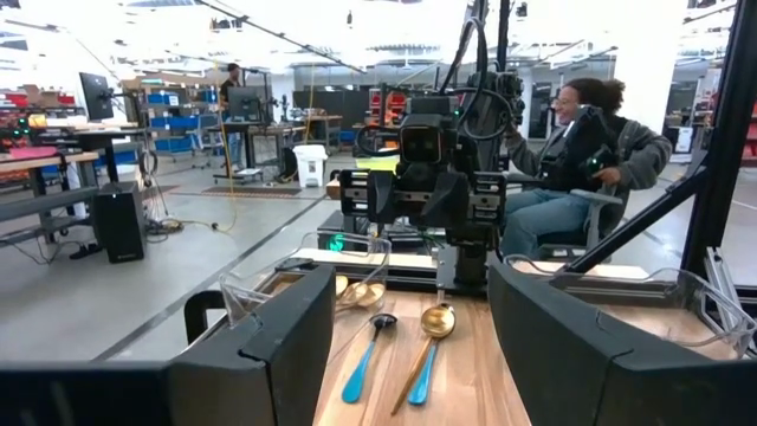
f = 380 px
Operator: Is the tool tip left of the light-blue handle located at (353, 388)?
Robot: no
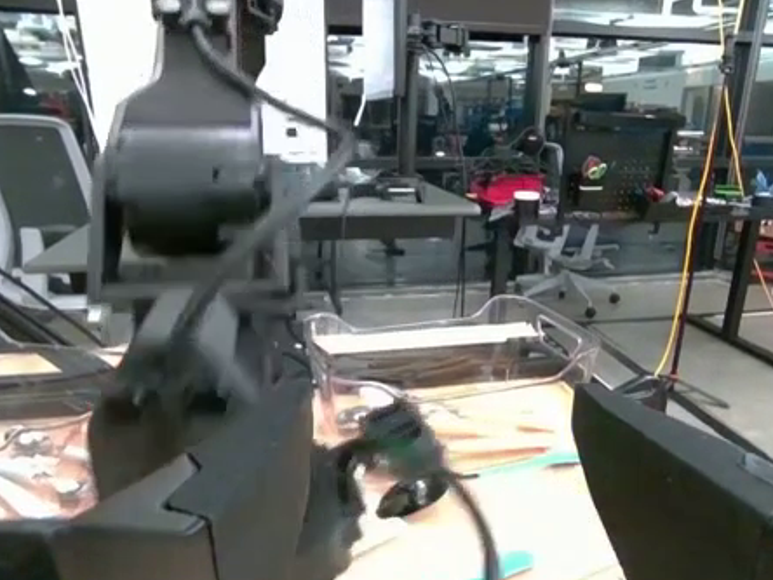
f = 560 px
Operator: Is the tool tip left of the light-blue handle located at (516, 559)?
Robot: yes
